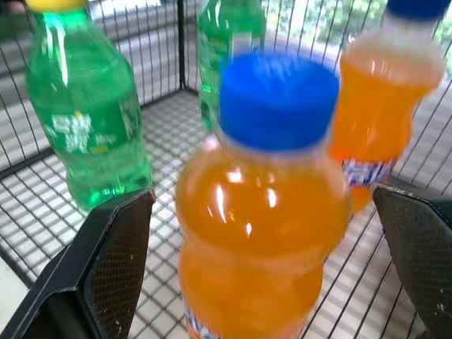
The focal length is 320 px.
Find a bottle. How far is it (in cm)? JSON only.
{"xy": [79, 78], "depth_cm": 17.3}
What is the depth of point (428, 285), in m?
0.073
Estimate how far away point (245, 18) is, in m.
0.254
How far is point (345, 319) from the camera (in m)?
0.204
